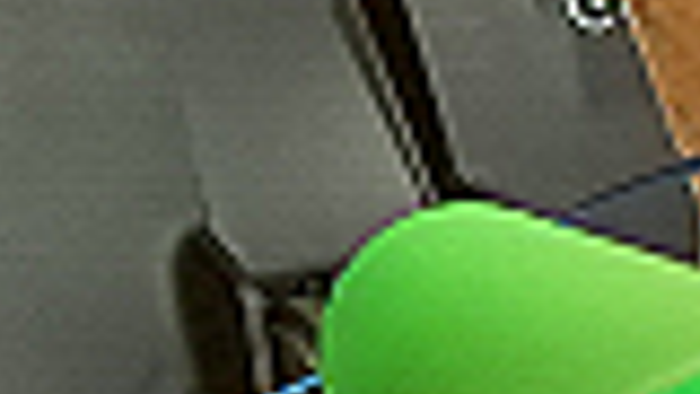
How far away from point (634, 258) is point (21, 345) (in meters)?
0.335

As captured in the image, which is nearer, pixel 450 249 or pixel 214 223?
pixel 450 249

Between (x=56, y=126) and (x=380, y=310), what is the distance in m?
0.323

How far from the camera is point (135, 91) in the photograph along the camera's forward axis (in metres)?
0.470

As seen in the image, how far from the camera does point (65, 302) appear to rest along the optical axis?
419 millimetres

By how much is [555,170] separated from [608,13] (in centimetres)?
15.8

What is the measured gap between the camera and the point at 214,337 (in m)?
0.441

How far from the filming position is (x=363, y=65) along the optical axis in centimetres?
60.5

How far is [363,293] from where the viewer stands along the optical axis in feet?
0.613

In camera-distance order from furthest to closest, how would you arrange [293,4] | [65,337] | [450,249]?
[293,4] > [65,337] > [450,249]

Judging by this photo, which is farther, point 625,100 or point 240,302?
point 625,100

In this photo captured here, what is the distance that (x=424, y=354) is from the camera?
158 millimetres

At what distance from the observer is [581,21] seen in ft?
2.271

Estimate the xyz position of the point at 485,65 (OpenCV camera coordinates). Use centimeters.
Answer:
(10.3, -10.3, 63.7)

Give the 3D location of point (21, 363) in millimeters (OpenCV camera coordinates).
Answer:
(-173, 88, 403)

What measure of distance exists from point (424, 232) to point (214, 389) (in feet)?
0.907

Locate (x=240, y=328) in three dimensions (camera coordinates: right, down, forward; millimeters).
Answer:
(-61, 72, 439)

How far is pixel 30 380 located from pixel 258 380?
0.120 m

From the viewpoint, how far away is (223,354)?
0.438m

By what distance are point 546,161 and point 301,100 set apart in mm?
208

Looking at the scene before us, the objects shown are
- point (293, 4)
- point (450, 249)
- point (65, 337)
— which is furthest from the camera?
point (293, 4)

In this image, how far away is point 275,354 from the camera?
16.43 inches

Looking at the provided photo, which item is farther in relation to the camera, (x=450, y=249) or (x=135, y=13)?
(x=135, y=13)
